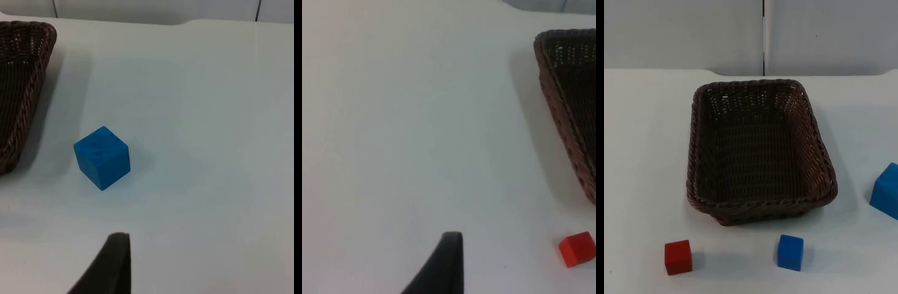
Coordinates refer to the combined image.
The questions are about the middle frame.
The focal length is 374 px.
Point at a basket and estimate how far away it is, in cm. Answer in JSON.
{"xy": [560, 116], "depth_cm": 51.9}
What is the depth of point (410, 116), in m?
0.53
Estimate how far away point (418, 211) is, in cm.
45.0
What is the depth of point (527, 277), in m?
0.42
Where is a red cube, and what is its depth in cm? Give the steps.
Pixel: (579, 248)
Endpoints: (562, 256), (593, 241)
Span in the image = sqrt((593 - 562)^2 + (256 - 241)^2) = 34 px
True span ≈ 4.0 cm
Depth = focal length * true span / span in the image = 374 * 4.0 / 34 = 44.0 cm
